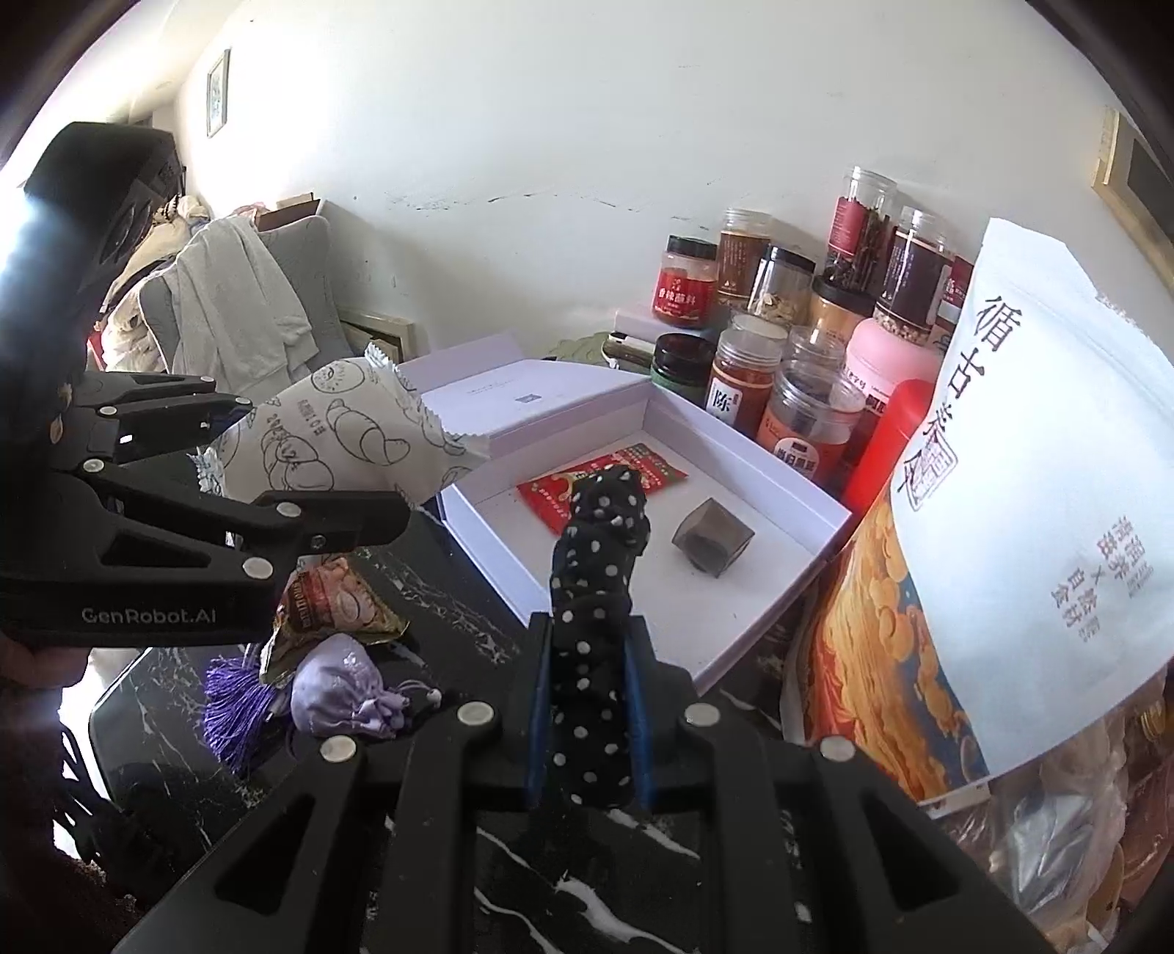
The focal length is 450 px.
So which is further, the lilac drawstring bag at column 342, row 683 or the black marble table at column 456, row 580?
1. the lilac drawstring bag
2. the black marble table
2
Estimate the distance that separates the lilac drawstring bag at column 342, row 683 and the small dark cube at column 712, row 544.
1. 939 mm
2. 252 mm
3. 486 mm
2
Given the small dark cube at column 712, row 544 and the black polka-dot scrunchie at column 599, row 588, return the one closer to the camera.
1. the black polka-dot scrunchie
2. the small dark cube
1
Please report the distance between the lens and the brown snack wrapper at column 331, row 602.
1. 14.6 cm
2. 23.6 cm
2
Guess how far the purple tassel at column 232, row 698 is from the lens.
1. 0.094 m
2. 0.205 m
2
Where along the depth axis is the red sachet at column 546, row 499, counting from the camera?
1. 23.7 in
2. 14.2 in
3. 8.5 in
2
